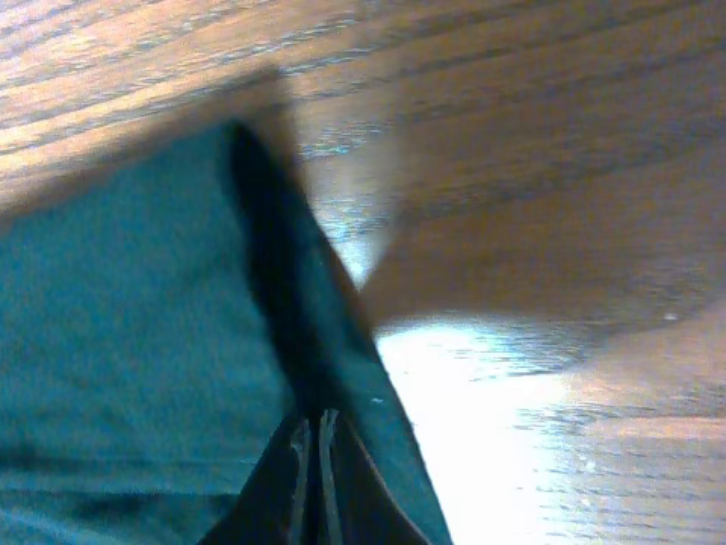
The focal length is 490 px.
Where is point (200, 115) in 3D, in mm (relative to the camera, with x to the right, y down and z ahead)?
(-35, -34, 103)

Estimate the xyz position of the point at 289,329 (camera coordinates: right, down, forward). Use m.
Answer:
(-0.018, 0.014, 0.119)

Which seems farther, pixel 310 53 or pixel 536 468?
pixel 536 468

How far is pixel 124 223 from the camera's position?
11.9 centimetres

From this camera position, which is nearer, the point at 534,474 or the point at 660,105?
the point at 660,105

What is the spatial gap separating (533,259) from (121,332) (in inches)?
4.17

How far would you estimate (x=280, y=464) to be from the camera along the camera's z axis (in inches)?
2.77

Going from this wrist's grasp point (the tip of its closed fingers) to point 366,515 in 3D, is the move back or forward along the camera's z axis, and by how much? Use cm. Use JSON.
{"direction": "back", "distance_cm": 3.6}

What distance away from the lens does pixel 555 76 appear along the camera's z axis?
0.086 m

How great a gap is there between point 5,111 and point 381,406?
11.9 cm

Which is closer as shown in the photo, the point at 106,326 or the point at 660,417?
the point at 660,417

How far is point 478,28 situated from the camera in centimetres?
8.6

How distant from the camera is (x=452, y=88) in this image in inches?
3.56

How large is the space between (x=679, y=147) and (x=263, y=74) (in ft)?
0.247

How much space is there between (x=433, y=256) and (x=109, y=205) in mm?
80

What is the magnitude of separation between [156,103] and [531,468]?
0.384ft

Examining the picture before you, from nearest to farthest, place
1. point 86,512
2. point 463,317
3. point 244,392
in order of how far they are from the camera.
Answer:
point 463,317, point 244,392, point 86,512

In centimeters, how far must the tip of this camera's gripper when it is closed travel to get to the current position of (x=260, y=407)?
3.8

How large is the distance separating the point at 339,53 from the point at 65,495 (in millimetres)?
169

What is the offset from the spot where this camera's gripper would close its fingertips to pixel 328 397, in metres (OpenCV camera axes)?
(0.001, -0.003, 0.029)

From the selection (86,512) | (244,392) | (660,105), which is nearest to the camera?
(660,105)

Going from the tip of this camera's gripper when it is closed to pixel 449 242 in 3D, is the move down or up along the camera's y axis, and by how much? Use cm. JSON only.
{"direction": "up", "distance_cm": 4.0}

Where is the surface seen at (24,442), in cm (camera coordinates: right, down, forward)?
(-11.5, 5.8, 15.6)

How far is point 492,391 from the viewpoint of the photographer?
110 millimetres

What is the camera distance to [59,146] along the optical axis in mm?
114

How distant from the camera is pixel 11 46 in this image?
0.108m

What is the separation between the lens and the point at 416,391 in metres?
0.114
